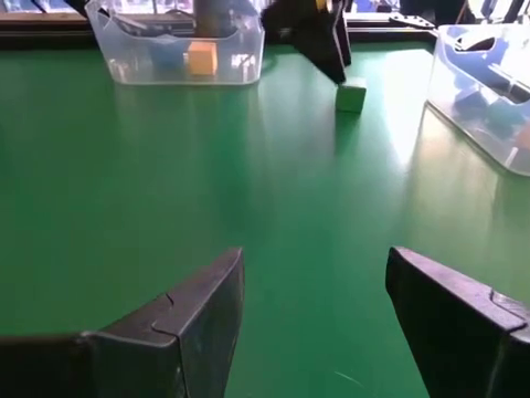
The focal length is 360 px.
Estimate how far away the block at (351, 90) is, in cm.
40.1
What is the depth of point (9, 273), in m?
0.226
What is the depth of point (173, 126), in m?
0.374
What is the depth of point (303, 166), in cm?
33.7
